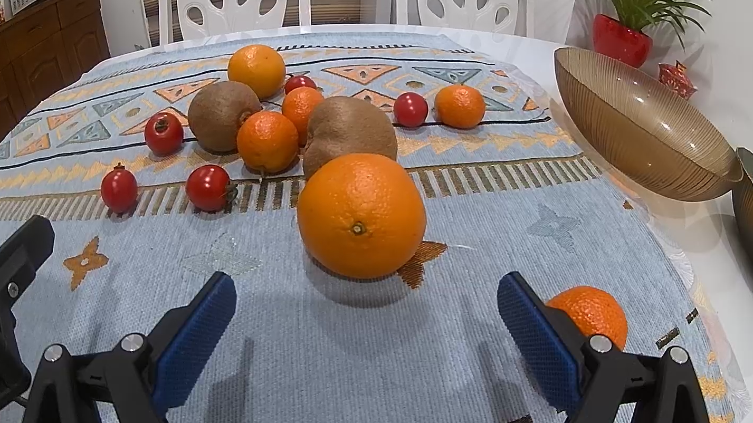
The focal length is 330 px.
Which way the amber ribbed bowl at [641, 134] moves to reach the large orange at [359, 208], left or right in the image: left.
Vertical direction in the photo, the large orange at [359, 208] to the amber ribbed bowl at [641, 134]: up.
